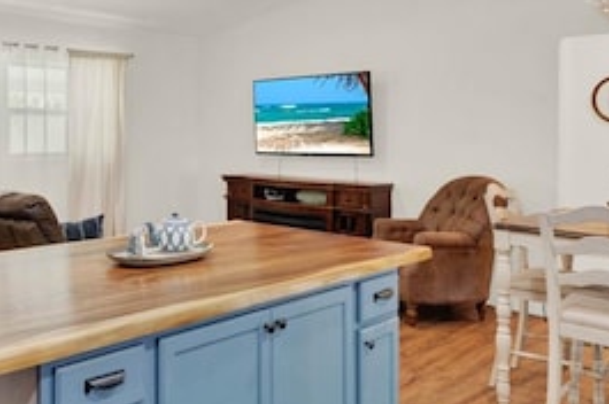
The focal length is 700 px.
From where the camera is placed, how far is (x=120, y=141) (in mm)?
6252

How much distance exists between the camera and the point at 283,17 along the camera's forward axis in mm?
6451

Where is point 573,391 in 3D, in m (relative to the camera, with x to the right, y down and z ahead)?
(1.13, 0.82, 3.54)

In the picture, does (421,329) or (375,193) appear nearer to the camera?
(421,329)

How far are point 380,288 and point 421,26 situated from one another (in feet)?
12.1

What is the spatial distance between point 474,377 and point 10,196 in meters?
2.56

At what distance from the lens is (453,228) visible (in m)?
5.30

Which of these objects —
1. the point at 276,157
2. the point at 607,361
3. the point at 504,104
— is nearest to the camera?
the point at 607,361

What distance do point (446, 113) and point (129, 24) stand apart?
2900mm

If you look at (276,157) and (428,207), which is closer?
(428,207)

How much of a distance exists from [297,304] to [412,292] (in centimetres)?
286

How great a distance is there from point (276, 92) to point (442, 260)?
7.60 feet

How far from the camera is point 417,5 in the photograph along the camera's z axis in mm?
5700

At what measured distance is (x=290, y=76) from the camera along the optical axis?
6.43 metres

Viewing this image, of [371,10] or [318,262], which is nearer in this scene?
[318,262]

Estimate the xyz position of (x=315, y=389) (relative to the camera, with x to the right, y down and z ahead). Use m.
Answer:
(0.02, 0.55, 2.21)

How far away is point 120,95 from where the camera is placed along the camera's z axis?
6.21m

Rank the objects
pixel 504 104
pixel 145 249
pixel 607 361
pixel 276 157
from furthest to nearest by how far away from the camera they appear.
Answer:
1. pixel 276 157
2. pixel 504 104
3. pixel 607 361
4. pixel 145 249

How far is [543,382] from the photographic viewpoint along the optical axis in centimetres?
395

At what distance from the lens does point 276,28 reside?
650 centimetres

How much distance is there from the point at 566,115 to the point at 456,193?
3.00 feet

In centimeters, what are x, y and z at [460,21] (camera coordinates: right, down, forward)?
(112, -137, 553)

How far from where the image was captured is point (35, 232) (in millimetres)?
3262
